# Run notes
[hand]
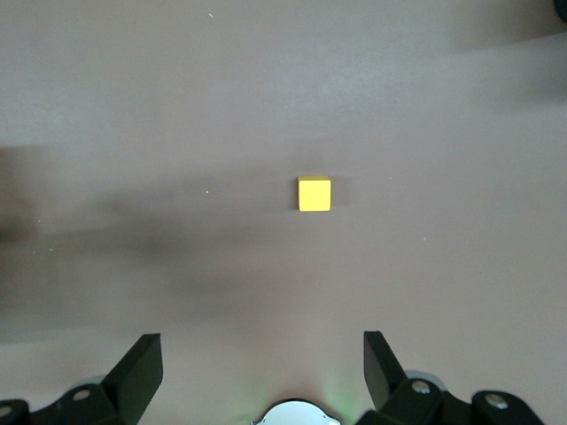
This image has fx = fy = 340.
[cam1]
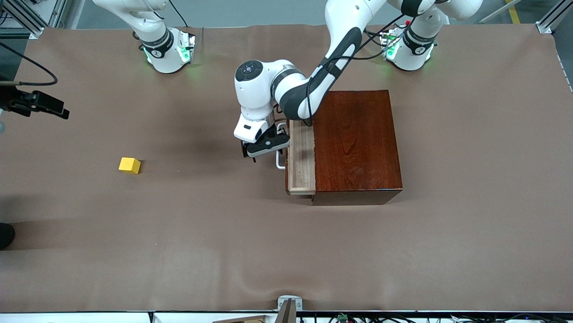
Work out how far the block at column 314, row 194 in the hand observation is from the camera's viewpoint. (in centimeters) 54.5
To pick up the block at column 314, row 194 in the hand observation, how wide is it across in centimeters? 5.3
